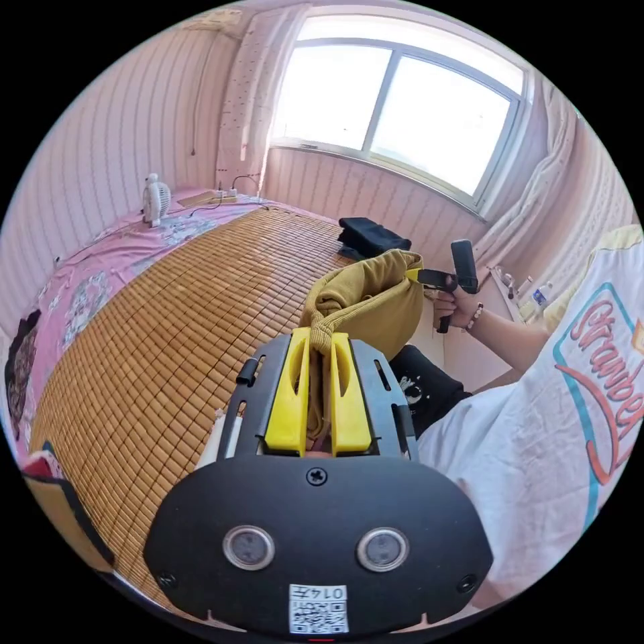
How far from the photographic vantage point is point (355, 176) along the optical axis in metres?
1.135

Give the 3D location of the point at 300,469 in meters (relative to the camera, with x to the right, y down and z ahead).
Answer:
(-0.007, 0.042, 0.047)

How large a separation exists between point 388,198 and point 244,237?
1085 millimetres

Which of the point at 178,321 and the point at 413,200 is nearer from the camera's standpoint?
the point at 178,321

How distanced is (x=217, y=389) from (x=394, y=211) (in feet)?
4.989

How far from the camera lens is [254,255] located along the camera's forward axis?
2.102 feet

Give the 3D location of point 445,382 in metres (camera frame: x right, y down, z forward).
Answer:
(0.234, 0.107, 0.317)

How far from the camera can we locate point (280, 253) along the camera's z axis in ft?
2.222

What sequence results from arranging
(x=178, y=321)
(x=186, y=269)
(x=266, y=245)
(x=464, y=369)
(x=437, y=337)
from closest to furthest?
(x=178, y=321)
(x=186, y=269)
(x=266, y=245)
(x=464, y=369)
(x=437, y=337)

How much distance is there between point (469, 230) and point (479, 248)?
159 mm

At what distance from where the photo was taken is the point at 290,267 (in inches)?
24.81

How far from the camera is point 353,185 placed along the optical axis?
46.96 inches

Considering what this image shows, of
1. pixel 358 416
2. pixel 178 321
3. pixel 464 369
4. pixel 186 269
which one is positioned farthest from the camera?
pixel 464 369

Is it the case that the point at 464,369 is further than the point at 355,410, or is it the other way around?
the point at 464,369

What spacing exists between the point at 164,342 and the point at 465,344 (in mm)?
1413

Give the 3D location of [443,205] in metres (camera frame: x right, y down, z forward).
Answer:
(0.839, -0.874, 1.024)

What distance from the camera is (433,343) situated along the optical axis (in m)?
1.212

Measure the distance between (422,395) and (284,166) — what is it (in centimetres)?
186.3

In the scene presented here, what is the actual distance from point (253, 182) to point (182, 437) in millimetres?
1824

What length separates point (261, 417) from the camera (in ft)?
0.216

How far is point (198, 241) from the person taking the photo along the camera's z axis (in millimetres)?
647

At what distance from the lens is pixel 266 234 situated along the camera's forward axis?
75.3 centimetres

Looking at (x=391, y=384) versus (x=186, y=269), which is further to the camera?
(x=186, y=269)
